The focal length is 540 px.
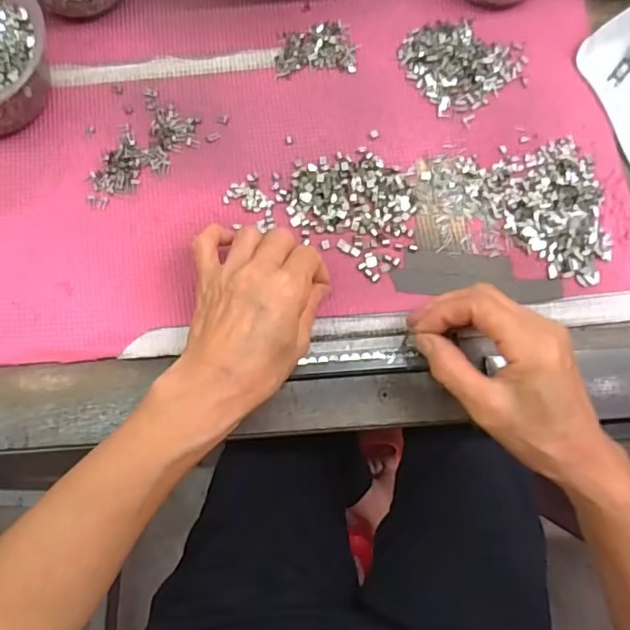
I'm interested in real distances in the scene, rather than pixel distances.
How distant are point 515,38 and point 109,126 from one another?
33.0 centimetres

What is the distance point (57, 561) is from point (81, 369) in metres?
0.138

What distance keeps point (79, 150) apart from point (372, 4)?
0.265 m

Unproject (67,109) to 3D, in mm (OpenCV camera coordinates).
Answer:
(-194, -160, 412)

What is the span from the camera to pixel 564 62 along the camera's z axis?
44.4 cm

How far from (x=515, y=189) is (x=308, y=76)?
0.601 ft

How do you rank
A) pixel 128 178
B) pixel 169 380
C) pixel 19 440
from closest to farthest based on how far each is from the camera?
pixel 169 380, pixel 19 440, pixel 128 178

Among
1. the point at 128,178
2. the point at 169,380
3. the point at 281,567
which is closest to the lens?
the point at 169,380

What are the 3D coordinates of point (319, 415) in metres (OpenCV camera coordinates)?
(0.002, 0.072, 0.385)

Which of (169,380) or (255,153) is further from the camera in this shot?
(255,153)

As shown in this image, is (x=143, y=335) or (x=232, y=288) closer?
(x=232, y=288)

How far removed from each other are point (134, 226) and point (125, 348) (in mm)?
92

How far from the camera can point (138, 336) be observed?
376mm

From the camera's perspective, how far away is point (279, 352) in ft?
1.029

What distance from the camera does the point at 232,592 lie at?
0.519m

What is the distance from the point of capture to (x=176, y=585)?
0.516m

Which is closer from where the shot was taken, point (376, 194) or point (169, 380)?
point (169, 380)

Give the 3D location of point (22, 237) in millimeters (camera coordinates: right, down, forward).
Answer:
(-216, -57, 387)

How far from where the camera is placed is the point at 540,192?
0.412m

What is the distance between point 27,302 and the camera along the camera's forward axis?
0.377 m

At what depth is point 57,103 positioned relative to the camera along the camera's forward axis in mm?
411

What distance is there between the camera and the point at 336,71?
0.432 meters
